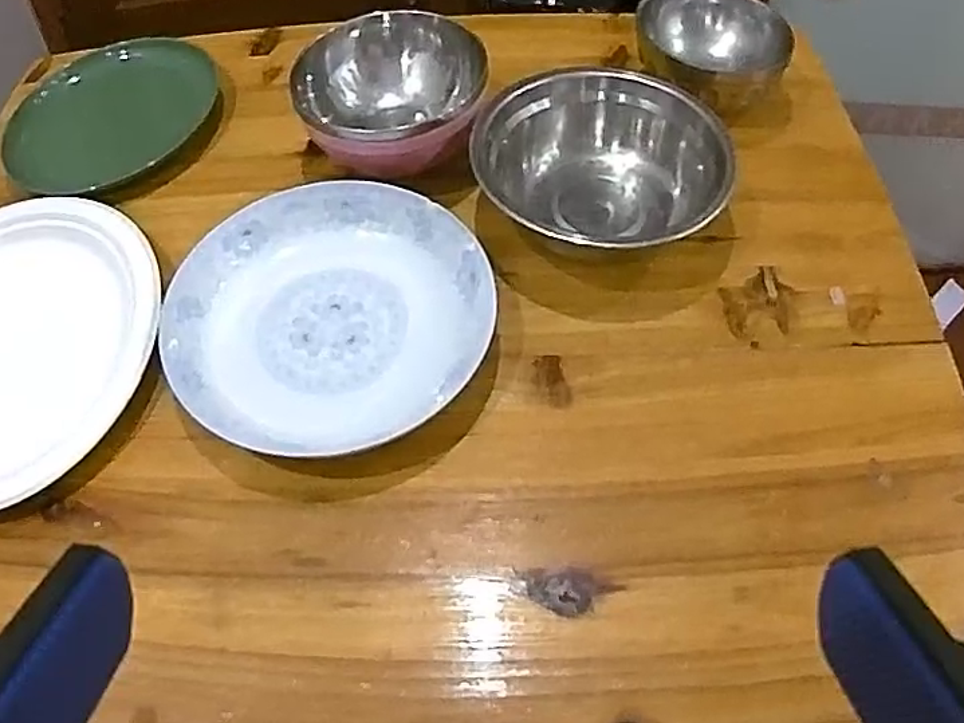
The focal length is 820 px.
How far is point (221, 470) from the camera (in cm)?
39.7
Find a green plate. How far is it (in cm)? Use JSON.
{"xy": [110, 113], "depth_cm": 56.6}
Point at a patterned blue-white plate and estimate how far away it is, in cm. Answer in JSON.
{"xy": [326, 318], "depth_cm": 44.3}
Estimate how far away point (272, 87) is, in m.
0.582
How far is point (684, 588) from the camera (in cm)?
35.2
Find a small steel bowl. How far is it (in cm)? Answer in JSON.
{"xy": [587, 156], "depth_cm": 50.0}
